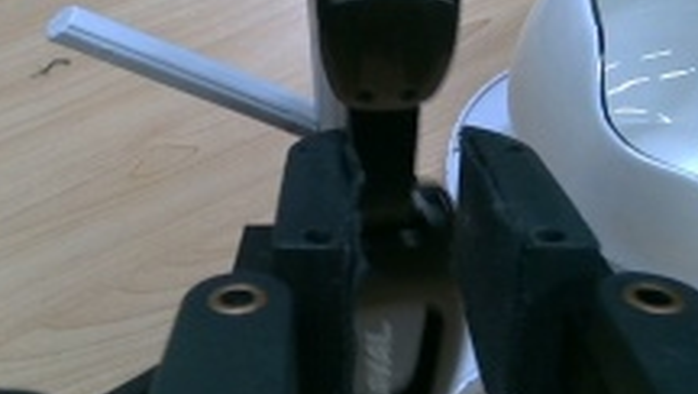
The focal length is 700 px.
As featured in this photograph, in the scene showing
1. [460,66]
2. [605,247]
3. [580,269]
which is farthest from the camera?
[460,66]

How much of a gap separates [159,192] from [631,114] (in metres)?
0.201

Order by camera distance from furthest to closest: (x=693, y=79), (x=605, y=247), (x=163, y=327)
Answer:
(x=693, y=79) > (x=163, y=327) > (x=605, y=247)

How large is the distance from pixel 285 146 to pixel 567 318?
0.246m

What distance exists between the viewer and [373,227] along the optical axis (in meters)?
0.109

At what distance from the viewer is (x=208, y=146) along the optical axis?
316 millimetres

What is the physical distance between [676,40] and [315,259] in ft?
0.827

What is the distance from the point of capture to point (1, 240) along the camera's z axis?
0.283 meters

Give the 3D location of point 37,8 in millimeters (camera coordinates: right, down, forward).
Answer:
(-172, -104, 375)

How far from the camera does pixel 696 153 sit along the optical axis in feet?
0.952

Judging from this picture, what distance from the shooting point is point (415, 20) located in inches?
3.22

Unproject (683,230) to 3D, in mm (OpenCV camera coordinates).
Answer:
(98, 10, 208)

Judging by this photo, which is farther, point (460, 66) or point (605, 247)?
point (460, 66)

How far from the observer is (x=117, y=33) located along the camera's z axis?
0.117 metres

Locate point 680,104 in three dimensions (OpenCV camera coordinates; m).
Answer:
(0.136, -0.038, 0.288)

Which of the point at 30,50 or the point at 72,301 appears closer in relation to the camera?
the point at 72,301

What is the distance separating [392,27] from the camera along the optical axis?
8.2 centimetres

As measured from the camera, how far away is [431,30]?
8.3 cm

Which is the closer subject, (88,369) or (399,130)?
(399,130)

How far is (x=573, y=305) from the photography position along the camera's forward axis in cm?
7.9

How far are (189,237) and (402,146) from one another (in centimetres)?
20.2

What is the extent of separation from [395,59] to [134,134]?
25.8 centimetres

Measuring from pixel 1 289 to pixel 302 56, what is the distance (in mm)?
176
